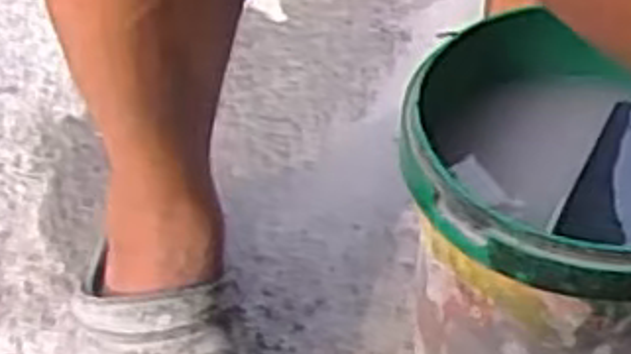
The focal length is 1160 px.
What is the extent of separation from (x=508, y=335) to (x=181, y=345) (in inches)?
8.55

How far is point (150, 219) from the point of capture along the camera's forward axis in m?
0.744

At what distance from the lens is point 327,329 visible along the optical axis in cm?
82.4

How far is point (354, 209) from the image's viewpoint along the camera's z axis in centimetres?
91.1

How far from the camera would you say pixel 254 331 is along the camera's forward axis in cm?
82.0

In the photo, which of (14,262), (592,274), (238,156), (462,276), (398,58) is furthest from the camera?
(398,58)

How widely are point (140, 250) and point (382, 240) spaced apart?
20.6 centimetres

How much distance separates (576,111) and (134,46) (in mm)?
276

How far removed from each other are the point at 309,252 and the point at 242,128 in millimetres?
152

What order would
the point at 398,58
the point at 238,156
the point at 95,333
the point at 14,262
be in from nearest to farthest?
the point at 95,333, the point at 14,262, the point at 238,156, the point at 398,58

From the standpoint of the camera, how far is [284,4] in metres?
1.109

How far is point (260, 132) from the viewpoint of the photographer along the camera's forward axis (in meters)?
0.988

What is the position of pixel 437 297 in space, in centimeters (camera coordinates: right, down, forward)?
(7.0, 7.0, 66.8)

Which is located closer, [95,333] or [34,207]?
[95,333]

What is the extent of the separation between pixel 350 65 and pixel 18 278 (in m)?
0.359

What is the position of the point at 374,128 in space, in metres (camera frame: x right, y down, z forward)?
(0.050, -0.041, 0.984)

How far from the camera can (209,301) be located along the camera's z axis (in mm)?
732

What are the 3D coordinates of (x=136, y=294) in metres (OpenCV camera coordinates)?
(-0.114, 0.075, 0.758)

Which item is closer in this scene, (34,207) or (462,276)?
(462,276)

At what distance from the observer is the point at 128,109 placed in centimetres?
68.3

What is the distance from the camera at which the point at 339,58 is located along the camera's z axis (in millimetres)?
1063

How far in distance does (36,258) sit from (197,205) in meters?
0.188

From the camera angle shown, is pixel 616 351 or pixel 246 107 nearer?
pixel 616 351
